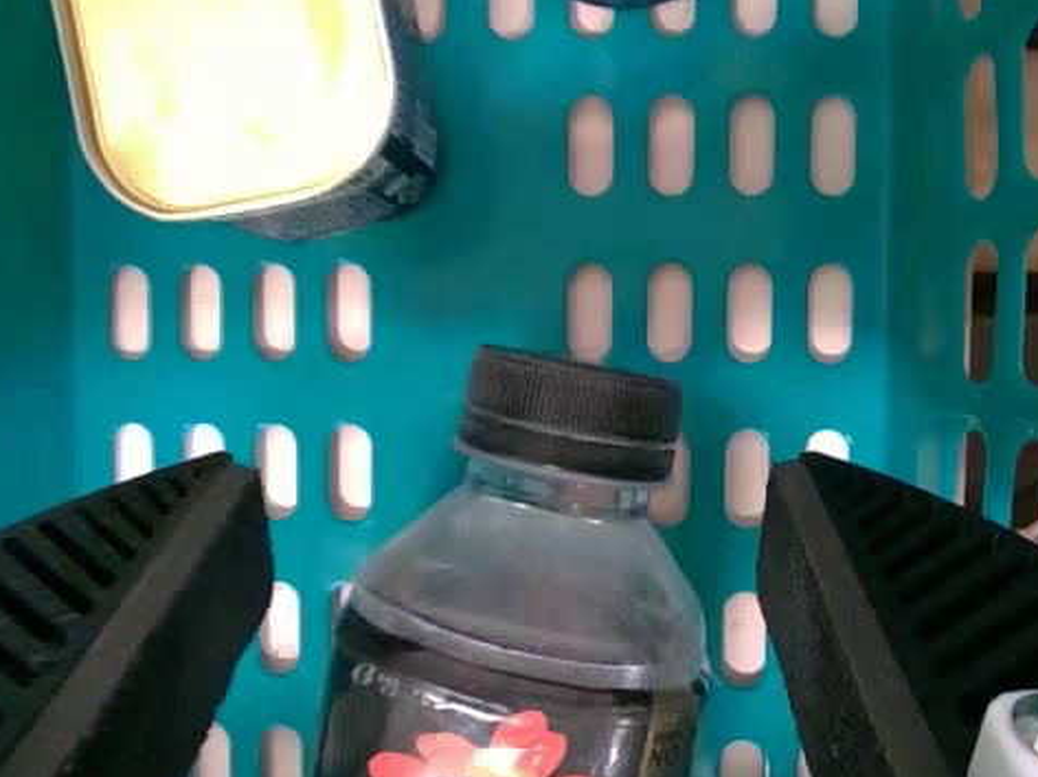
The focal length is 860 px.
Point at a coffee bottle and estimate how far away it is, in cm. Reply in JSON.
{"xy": [534, 580], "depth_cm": 14.0}
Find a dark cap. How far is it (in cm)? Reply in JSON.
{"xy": [576, 404], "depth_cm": 14.2}
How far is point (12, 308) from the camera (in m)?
0.186
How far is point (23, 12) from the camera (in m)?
0.185
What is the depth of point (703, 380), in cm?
19.5
